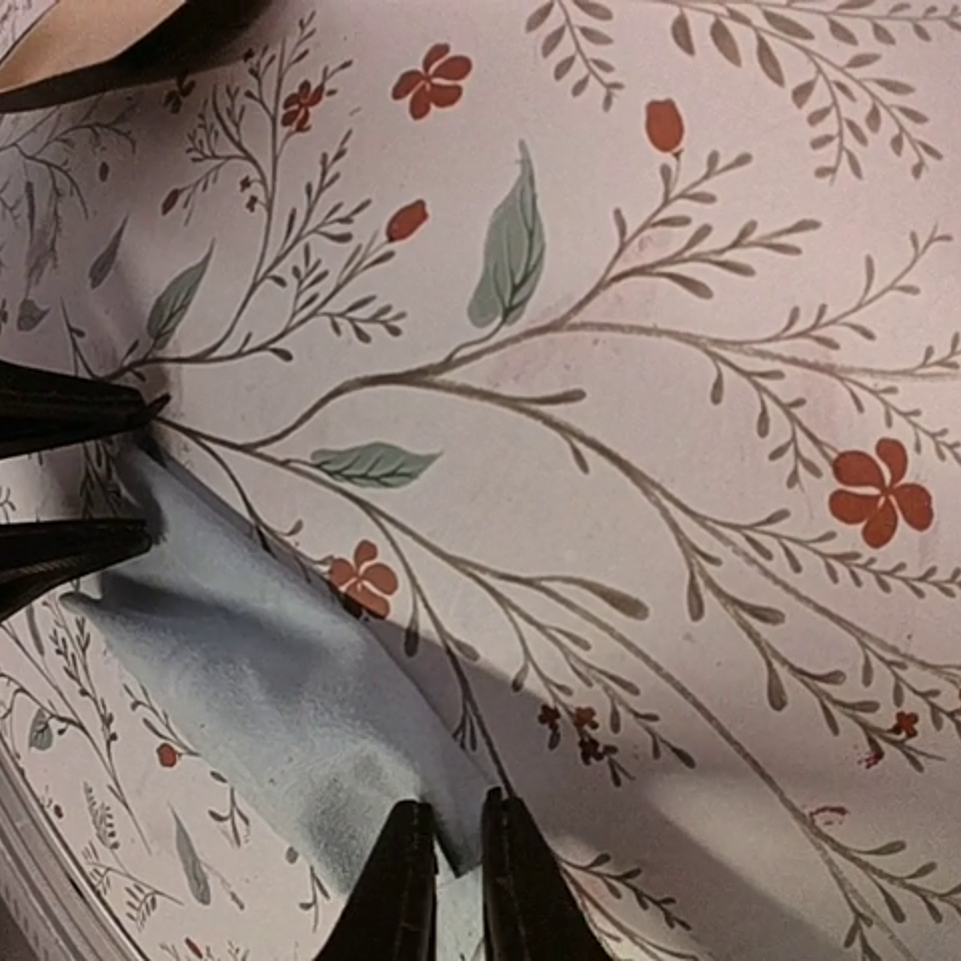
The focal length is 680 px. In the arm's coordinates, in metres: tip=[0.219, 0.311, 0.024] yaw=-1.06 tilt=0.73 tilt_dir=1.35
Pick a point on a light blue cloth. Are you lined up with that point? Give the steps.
Light blue cloth: pixel (277, 685)
Spot straight below the gripper: (512, 785)
Error right in the picture: about -0.052 m
Error up in the picture: about 0.011 m
Picture right, in the arm's axes = (cos(yaw), sin(yaw)) = (cos(-1.06), sin(-1.06)) = (0.489, -0.872)
Picture up, in the arm's axes = (-sin(yaw), cos(yaw)) = (0.872, 0.489)
Move = error right * picture right + error up * picture up = -0.052 * (0.489, -0.872) + 0.011 * (0.872, 0.489) = (-0.016, 0.051) m
Goal = tip + move = (0.219, 0.311) + (-0.016, 0.051) = (0.203, 0.362) m
Length of the move = sqrt((-0.016)^2 + 0.051^2) = 0.053 m
Lined up (within 0.02 m)? 0.053 >= 0.02, so no
